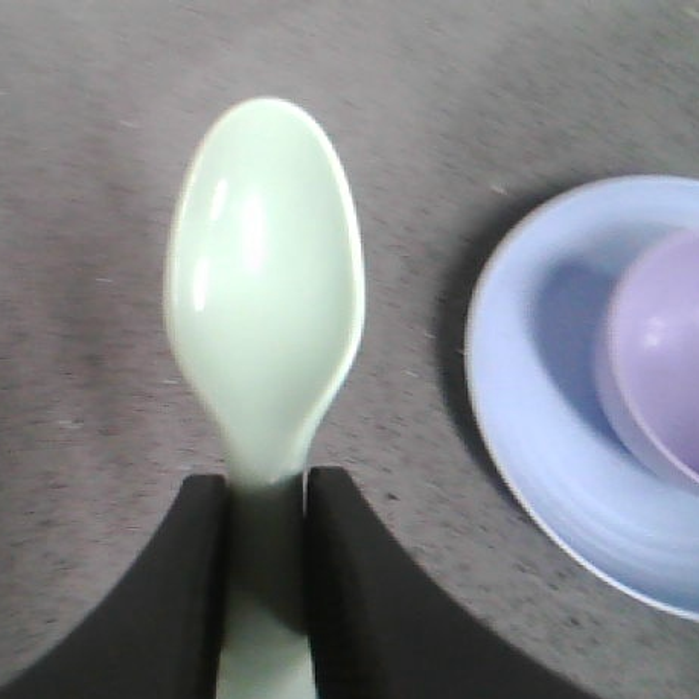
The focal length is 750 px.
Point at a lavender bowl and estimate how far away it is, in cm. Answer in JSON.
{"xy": [683, 334], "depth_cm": 37.9}
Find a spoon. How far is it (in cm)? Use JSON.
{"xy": [264, 277], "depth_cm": 15.1}
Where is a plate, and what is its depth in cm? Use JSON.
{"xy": [683, 552], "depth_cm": 34.3}
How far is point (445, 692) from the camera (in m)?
0.064
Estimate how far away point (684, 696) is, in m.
0.329
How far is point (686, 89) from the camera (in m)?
0.455
